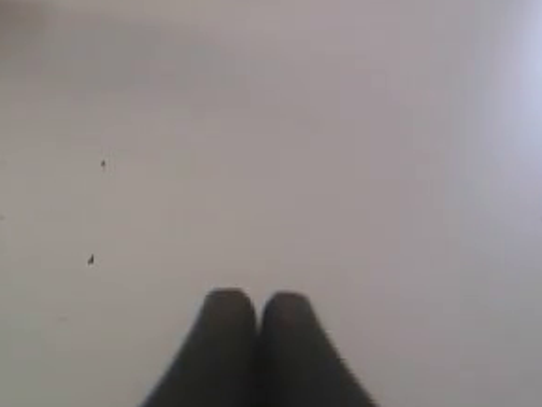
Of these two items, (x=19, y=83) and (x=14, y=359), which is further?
(x=19, y=83)

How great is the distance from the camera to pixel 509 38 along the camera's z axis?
21.14 inches

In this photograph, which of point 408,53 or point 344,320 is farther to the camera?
point 408,53

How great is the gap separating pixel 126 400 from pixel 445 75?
27.2 cm

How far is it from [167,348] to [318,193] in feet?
0.36

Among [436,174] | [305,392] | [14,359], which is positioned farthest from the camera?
[436,174]

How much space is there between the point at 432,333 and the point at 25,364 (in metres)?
0.15

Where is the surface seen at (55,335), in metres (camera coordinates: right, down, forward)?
(-0.073, 0.045, 0.316)

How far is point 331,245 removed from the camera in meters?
0.37

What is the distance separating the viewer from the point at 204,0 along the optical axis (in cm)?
51.4

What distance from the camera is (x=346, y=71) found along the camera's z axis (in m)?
0.48

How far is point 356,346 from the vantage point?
13.16 inches

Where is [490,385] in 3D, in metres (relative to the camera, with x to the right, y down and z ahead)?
(0.077, 0.063, 0.331)

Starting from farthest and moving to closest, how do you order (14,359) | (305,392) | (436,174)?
(436,174), (14,359), (305,392)

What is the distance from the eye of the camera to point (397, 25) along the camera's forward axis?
52.9cm

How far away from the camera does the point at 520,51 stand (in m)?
0.53

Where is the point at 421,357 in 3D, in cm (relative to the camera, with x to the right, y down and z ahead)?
(5.4, 5.5, 33.6)

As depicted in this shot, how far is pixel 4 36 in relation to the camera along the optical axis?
1.483 ft

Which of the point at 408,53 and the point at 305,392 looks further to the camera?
the point at 408,53

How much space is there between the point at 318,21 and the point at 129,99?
0.460ft

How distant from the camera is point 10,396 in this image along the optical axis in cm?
29.5

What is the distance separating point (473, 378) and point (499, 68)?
0.23 metres

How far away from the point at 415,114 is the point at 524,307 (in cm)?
12.8
